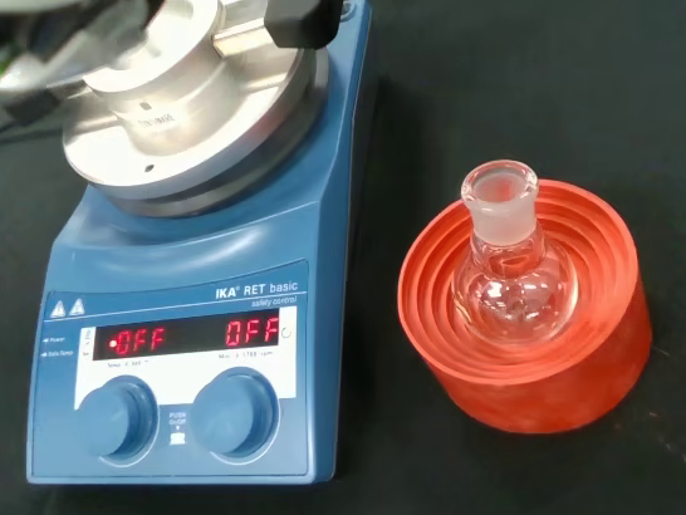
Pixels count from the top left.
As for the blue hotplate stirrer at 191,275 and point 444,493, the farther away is the blue hotplate stirrer at 191,275.
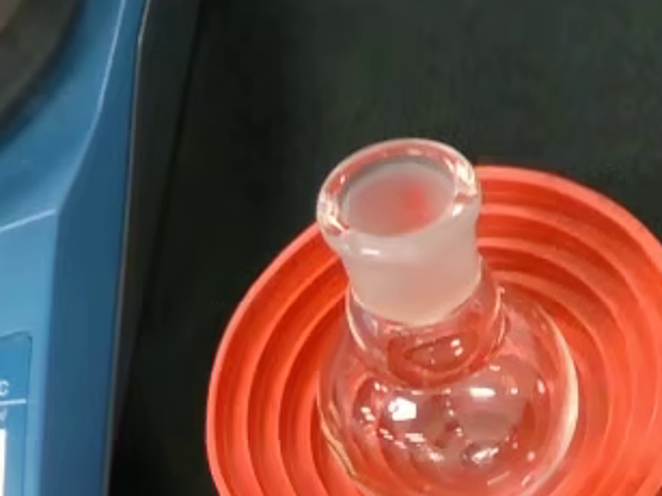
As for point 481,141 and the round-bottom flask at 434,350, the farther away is point 481,141.
